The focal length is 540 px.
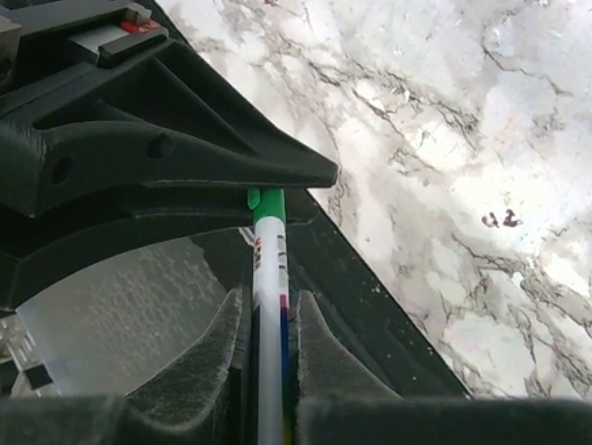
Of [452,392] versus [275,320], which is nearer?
[275,320]

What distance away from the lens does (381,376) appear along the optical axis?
0.37 m

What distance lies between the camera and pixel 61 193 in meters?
0.13

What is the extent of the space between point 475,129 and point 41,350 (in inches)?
25.79

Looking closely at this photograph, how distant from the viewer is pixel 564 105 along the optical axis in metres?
0.27

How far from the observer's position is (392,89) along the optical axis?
1.074ft

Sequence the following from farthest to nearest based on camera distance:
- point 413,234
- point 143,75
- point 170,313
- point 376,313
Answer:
point 170,313, point 376,313, point 413,234, point 143,75

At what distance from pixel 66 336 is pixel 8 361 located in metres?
0.20

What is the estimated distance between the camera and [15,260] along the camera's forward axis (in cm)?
13.3

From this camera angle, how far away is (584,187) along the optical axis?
26.7 centimetres

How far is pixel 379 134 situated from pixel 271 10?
0.12 m

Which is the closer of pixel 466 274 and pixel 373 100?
pixel 466 274

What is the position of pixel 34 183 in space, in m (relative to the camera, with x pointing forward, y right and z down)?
(0.119, -0.059, -0.009)

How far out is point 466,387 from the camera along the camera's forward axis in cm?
32.6

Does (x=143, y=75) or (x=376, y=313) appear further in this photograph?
(x=376, y=313)

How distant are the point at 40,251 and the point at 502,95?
243mm

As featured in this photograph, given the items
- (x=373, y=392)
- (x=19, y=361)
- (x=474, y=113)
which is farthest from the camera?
(x=19, y=361)

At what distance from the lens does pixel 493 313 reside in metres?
0.31

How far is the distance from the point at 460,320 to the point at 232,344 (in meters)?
0.25

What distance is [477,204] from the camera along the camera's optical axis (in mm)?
305

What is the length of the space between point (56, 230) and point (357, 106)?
0.24m

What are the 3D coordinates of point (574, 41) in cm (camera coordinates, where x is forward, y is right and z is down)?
(26.0, 13.7, -8.9)

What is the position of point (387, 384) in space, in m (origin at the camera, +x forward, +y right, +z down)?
(0.366, 0.063, 0.112)
